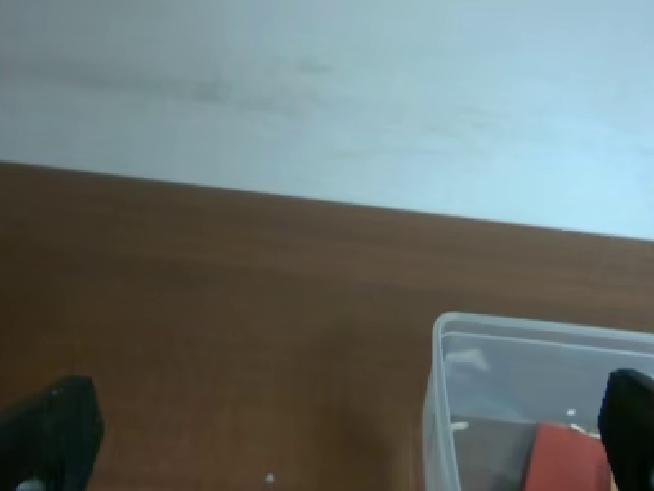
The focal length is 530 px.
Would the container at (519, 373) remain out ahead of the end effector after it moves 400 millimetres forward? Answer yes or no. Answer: no
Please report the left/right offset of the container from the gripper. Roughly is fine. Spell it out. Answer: one hundred twenty-five millimetres to the right
